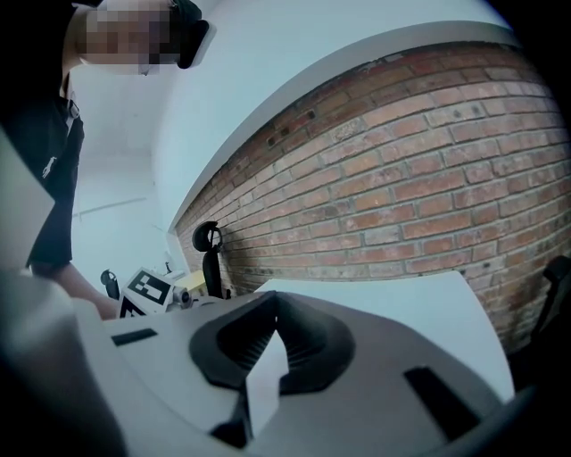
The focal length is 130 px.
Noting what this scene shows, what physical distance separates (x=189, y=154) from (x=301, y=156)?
27.58 inches

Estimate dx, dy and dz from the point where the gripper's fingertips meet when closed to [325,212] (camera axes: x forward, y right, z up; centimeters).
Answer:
(34.5, 14.8, 10.6)

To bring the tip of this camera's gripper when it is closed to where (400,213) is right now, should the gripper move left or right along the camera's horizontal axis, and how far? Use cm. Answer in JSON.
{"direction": "right", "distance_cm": 33.8}

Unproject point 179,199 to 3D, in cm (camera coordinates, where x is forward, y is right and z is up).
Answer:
(91.5, -83.7, 23.0)

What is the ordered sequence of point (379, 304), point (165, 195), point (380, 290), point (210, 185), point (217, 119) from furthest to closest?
point (165, 195)
point (210, 185)
point (217, 119)
point (380, 290)
point (379, 304)

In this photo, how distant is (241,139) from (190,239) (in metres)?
1.36

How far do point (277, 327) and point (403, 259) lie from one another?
1.440 feet

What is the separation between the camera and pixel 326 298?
0.42 metres

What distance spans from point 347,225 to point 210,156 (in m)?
0.65

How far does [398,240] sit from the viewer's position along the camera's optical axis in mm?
331

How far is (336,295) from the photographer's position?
0.41 metres

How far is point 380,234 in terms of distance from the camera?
360mm

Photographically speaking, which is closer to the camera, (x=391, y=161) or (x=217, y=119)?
(x=391, y=161)

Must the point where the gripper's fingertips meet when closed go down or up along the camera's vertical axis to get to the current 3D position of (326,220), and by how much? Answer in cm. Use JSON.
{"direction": "up", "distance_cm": 7.8}

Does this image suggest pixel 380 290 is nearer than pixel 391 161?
No

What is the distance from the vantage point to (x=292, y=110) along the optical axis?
40.6 cm

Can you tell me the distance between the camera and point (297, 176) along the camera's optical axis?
1.557 feet

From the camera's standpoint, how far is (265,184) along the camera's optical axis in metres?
0.57

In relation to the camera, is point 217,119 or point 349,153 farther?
point 217,119

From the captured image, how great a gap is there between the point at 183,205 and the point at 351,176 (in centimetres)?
120.9

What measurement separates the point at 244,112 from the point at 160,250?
88.56 inches

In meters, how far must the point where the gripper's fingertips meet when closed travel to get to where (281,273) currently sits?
0.56

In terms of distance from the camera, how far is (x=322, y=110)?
0.35 meters

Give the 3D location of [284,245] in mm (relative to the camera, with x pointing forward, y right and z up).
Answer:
(590, 0, -75)

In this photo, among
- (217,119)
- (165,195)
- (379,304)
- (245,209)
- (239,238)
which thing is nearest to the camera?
(379,304)

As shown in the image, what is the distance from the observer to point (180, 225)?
151.5 centimetres

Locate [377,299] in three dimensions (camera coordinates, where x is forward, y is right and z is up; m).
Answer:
(0.315, 0.269, -0.205)
